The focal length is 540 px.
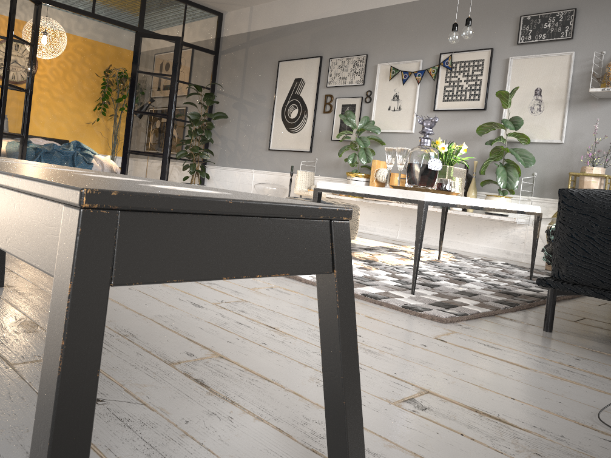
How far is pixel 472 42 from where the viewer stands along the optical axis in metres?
5.28

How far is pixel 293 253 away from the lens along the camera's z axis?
69 centimetres

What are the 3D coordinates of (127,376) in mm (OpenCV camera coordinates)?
(-407, 335, 1249)

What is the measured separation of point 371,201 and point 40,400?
17.6 ft

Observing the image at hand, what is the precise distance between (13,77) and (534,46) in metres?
5.56

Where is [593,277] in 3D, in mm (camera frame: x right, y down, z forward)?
(1076, 180, 2026)

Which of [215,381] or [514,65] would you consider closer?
[215,381]

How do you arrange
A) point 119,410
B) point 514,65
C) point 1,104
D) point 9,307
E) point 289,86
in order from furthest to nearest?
point 289,86 → point 1,104 → point 514,65 → point 9,307 → point 119,410

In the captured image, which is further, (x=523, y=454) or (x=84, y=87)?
(x=84, y=87)

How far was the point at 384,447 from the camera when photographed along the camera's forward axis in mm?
1056

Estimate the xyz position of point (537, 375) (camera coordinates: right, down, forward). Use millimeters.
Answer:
(690, 432, 1631)

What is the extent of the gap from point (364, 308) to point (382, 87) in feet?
14.1

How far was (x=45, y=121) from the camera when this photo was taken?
911 cm

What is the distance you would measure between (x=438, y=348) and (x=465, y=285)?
1380 millimetres

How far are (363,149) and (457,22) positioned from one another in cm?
163

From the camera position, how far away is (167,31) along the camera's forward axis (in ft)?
25.0

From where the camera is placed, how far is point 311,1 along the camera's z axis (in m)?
6.87

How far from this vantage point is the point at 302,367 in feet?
4.74

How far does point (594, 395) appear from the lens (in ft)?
4.95

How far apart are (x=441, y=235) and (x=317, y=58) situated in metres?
3.59

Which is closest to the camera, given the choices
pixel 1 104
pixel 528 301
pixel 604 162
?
pixel 528 301

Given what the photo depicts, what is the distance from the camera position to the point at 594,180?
14.1 ft

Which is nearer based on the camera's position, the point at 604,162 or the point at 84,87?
the point at 604,162
